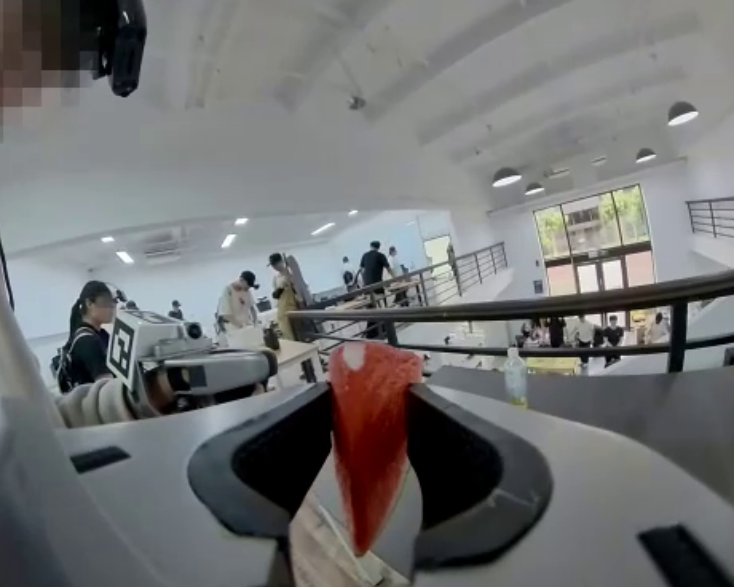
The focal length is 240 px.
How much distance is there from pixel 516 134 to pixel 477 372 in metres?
5.341

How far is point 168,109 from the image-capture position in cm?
162.3

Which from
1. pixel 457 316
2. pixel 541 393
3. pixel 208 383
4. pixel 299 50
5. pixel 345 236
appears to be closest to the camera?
pixel 208 383

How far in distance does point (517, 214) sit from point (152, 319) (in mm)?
7646

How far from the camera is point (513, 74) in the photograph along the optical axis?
2.432 meters

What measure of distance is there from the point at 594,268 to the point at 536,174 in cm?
294.8

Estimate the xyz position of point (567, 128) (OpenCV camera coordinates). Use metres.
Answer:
(4.317, -3.439, 3.514)

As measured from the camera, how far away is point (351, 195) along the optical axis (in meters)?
3.318

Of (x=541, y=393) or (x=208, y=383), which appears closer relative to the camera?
(x=208, y=383)

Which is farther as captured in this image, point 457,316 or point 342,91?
point 342,91

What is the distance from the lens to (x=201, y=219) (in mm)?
2002

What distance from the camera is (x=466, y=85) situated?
8.959 feet

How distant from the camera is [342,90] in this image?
8.171 feet

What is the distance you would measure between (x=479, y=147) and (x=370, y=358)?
5.818 meters

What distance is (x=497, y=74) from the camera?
2473 millimetres

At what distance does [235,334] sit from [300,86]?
9.521 feet

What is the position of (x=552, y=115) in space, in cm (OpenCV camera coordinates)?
(363.3, -337.2, 320.2)

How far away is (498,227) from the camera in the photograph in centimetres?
633.2

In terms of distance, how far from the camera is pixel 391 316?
4.637 feet

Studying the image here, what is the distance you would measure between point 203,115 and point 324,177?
166.3 centimetres

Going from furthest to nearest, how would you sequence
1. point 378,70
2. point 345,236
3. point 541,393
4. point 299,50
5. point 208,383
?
1. point 345,236
2. point 378,70
3. point 299,50
4. point 541,393
5. point 208,383

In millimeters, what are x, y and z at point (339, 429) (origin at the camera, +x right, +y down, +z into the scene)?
(-12, 59, 97)

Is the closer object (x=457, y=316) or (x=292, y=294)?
(x=457, y=316)
